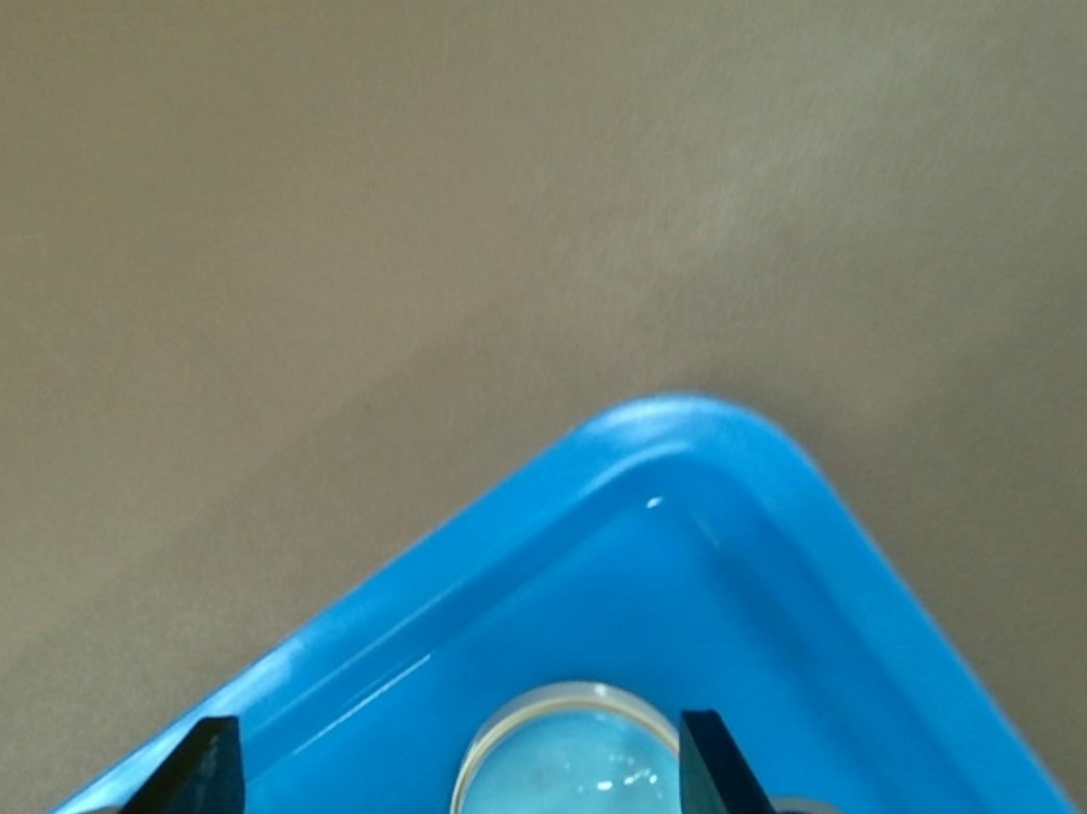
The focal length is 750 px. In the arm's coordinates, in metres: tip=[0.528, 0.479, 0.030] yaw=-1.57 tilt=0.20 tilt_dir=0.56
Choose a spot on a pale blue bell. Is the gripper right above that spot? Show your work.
Pale blue bell: pixel (574, 811)
Spot straight below the gripper: (480, 690)
Offset right in the image ≈ 0.024 m
Offset up in the image ≈ -0.016 m
Image right, in the arm's axes = (cos(yaw), sin(yaw)) = (cos(-1.57), sin(-1.57)) = (0.001, -1.000)
Image up, in the arm's axes = (-sin(yaw), cos(yaw)) = (1.000, 0.001)
Move = offset right * image right + offset up * image up = 0.024 * (0.001, -1.000) + (-0.016) * (1.000, 0.001) = (-0.016, -0.024) m
Target = tip + move = (0.528, 0.479) + (-0.016, -0.024) = (0.512, 0.455) m
Length of the move = sqrt((-0.016)^2 + (-0.024)^2) = 0.029 m
Lined up (within 0.02 m)? 0.029 >= 0.02, so no
